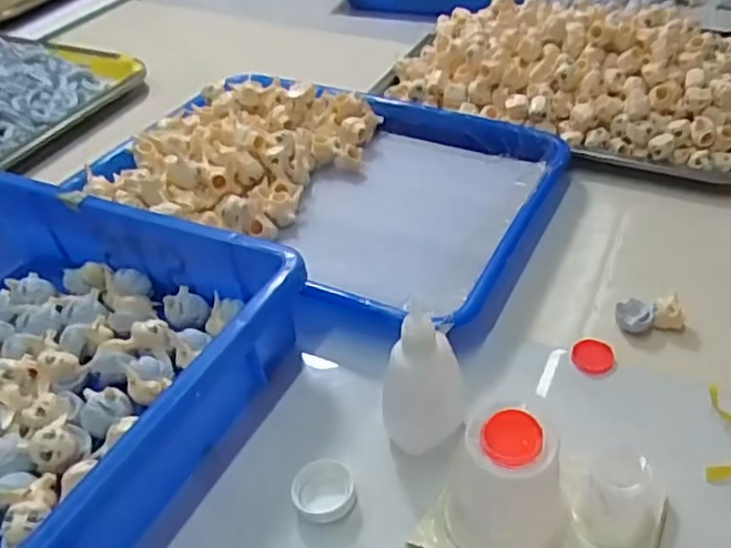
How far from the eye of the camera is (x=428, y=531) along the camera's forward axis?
286mm

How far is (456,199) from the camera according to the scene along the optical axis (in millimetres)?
500

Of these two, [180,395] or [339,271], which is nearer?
[180,395]

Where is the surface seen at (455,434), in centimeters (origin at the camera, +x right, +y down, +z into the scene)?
(5.0, 8.9, 34.0)

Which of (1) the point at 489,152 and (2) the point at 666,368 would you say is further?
(1) the point at 489,152

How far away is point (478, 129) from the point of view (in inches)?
21.32

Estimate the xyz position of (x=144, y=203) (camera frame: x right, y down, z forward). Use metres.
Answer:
(-0.142, -0.043, 0.465)

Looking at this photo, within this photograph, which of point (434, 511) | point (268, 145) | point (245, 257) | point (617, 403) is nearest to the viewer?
point (434, 511)

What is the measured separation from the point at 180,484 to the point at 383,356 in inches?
4.96

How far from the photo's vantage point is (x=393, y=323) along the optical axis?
37.3cm

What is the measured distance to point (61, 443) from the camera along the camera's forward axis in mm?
334

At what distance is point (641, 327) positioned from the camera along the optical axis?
37.4cm

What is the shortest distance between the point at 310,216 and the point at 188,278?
11.0 cm

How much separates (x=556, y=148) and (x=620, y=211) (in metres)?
0.074

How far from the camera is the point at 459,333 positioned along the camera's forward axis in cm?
36.5

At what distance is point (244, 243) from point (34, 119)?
34.0 cm

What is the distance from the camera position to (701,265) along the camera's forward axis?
420 mm

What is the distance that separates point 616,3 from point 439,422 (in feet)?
2.068

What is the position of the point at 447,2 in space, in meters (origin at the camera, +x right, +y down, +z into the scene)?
(0.101, -0.306, 0.768)

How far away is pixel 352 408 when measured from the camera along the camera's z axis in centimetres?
36.4

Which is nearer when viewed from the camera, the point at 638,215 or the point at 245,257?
the point at 245,257

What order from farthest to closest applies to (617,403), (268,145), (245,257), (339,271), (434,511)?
(268,145), (339,271), (245,257), (617,403), (434,511)
